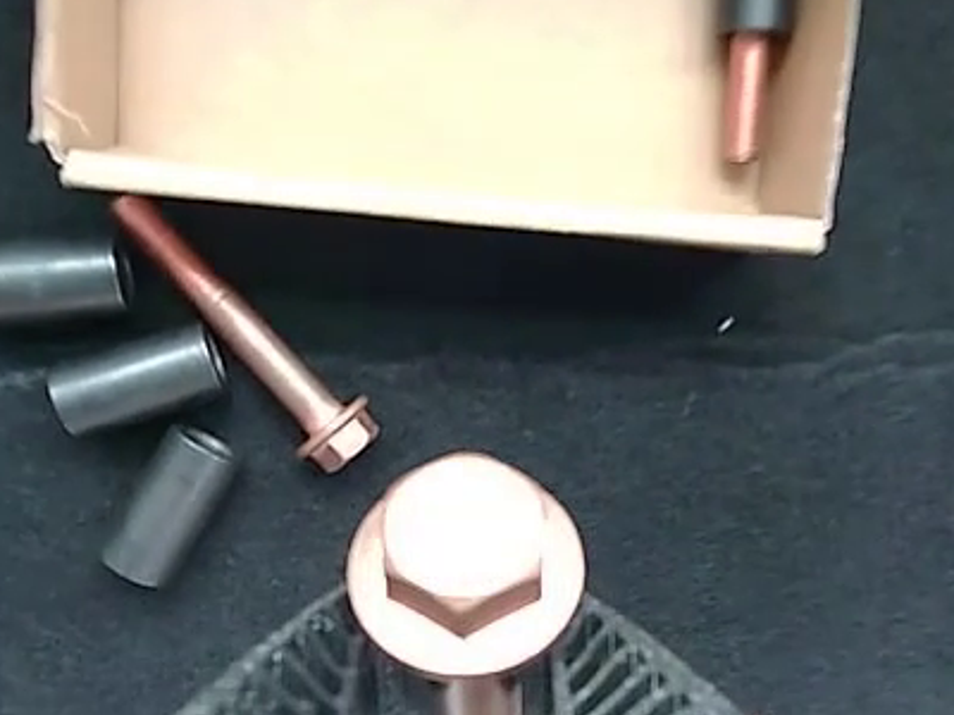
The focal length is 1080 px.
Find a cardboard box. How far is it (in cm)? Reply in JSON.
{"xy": [413, 34], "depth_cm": 23.0}
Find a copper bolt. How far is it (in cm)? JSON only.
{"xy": [463, 561], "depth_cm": 9.9}
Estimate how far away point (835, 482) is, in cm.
26.1
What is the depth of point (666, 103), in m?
0.239
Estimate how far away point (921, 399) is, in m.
0.260
